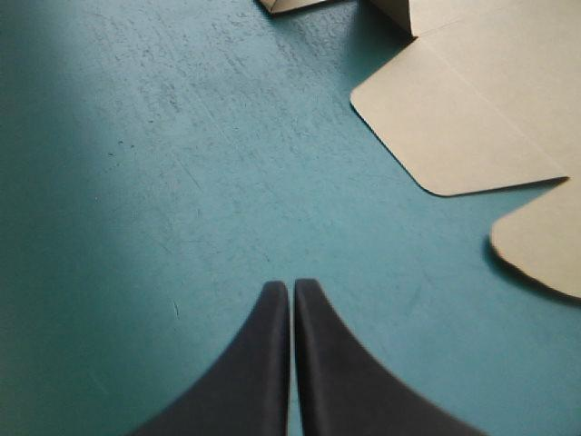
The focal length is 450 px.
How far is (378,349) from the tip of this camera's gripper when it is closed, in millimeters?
158

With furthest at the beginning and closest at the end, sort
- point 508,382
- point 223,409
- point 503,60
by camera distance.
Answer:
point 503,60 > point 508,382 > point 223,409

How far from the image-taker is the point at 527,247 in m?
0.30

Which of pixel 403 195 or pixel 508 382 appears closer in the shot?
pixel 508 382

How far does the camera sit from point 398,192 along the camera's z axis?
327 mm

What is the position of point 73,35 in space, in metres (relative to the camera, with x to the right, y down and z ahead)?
(-0.205, -0.154, 0.436)

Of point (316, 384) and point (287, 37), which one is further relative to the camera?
point (287, 37)

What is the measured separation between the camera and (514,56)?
1.396 feet

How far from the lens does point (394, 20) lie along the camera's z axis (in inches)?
18.07

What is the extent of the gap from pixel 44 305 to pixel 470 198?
0.951 feet

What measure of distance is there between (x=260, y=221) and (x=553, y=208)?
0.679 feet

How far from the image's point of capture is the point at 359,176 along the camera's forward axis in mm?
336

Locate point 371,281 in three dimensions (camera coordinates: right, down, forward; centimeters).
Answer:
(5.3, 5.4, 28.4)

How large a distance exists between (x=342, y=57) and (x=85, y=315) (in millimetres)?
305

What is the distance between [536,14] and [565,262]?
0.978ft

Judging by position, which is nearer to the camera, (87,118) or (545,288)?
(545,288)

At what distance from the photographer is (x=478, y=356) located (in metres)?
0.26

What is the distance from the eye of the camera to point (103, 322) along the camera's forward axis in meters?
0.27

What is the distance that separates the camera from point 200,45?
0.43 meters

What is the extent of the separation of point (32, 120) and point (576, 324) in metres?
0.41

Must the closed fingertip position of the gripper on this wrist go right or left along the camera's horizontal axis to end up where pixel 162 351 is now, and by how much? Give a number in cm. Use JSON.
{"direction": "left", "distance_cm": 7.2}

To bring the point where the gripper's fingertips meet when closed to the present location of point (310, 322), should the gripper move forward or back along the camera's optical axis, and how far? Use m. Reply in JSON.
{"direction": "back", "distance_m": 0.027}

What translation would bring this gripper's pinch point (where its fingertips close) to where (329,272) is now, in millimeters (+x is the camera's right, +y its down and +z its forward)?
(25, 18, 168)

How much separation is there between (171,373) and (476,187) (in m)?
0.24

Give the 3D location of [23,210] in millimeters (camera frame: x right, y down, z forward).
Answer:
(-182, 10, 313)

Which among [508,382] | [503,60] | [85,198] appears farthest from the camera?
[503,60]

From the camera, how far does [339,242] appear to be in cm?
30.1
